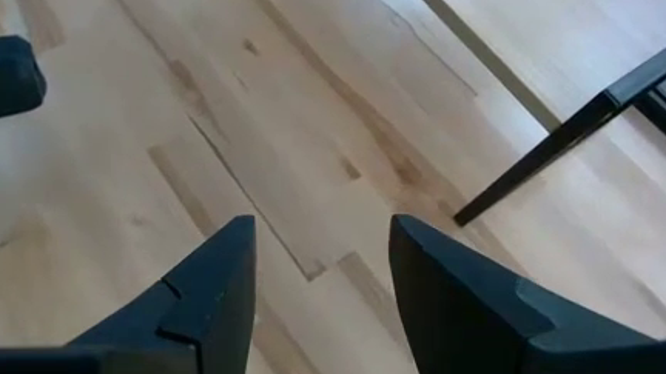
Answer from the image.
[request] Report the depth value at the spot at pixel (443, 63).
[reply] Measured from the camera, the spot at pixel (443, 63) is 18.6 inches away.
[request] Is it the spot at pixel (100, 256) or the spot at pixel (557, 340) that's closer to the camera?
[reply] Of the spot at pixel (100, 256) and the spot at pixel (557, 340), the lower depth value goes to the spot at pixel (557, 340).
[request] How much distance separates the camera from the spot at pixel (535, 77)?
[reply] Judging by eye, the spot at pixel (535, 77) is 11.4 inches from the camera.
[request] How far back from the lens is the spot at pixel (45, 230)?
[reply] The camera sees the spot at pixel (45, 230) at a depth of 13.4 inches.
